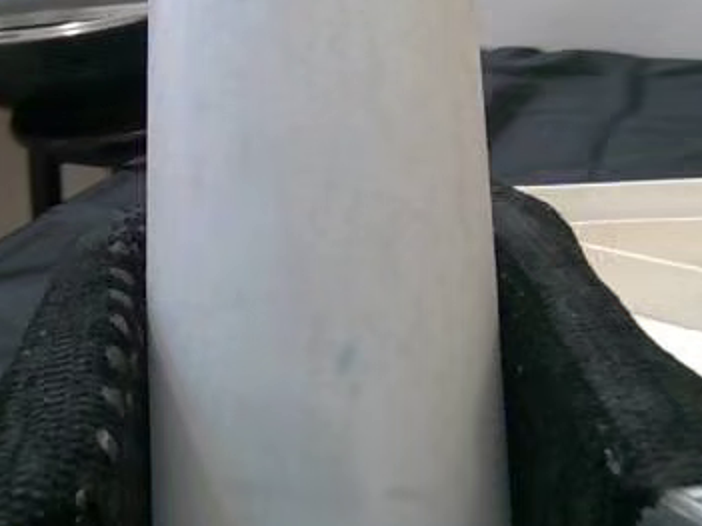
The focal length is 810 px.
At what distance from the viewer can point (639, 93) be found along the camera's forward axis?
77.3cm

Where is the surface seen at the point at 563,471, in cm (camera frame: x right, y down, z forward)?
(1.6, 1.6, 6.5)

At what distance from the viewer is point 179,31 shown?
0.070m

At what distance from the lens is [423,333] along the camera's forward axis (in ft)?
0.223

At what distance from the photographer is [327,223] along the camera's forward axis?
6.6 centimetres

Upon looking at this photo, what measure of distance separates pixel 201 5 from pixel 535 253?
1.49 inches

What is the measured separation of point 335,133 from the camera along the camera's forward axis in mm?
66

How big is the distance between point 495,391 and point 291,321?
0.020 meters

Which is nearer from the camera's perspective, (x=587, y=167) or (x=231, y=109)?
(x=231, y=109)

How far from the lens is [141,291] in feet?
0.246

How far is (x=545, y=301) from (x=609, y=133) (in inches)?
25.69

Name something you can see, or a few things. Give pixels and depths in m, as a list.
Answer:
- loose leg (317, 237): 0.066 m

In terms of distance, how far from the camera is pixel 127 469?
6.3cm

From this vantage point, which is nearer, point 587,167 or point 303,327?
point 303,327

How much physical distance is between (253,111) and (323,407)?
0.025 metres

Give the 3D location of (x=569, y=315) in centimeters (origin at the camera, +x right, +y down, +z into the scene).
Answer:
(1.8, 0.4, 7.0)

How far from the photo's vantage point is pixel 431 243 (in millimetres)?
69

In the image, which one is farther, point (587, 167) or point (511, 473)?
point (587, 167)
